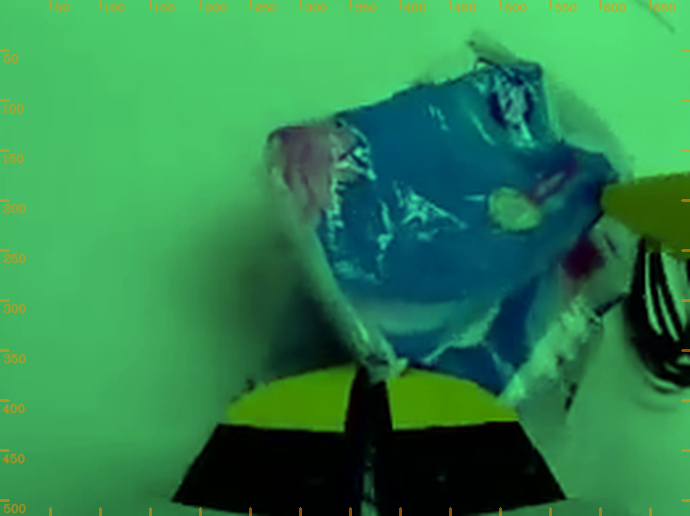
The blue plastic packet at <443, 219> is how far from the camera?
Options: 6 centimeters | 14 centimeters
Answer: 14 centimeters
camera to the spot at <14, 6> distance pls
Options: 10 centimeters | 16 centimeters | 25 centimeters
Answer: 16 centimeters
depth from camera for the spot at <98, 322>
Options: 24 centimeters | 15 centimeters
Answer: 15 centimeters
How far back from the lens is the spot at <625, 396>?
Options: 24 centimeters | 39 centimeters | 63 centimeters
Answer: 24 centimeters
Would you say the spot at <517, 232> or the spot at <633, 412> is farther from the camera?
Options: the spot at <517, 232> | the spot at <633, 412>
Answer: the spot at <633, 412>
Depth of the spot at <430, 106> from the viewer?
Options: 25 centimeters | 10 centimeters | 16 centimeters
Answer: 16 centimeters
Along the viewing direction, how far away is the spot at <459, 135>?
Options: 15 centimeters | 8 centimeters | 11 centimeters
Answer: 15 centimeters
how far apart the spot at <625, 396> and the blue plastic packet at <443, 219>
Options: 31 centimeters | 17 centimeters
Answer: 17 centimeters
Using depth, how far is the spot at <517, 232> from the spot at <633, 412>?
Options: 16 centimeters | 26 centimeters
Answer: 16 centimeters
